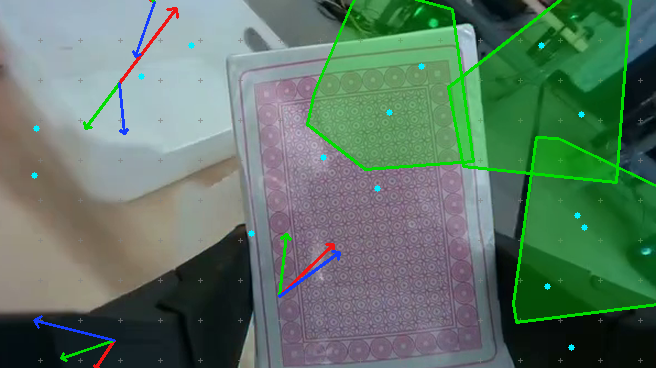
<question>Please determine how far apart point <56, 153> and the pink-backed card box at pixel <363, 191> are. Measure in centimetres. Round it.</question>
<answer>27</answer>
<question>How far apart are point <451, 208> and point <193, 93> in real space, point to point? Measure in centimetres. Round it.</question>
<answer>33</answer>
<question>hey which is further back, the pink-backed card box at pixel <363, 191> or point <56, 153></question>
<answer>point <56, 153></answer>
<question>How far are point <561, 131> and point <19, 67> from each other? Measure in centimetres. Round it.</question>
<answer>458</answer>
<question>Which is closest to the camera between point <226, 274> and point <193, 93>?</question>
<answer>point <226, 274></answer>
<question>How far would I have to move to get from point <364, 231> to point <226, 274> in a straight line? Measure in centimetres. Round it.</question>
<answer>4</answer>
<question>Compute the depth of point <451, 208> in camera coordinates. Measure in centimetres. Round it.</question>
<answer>9</answer>
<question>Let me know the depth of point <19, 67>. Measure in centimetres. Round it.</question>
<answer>22</answer>
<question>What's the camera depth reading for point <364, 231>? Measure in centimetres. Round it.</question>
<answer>9</answer>
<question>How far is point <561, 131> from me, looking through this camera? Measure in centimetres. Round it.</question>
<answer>385</answer>
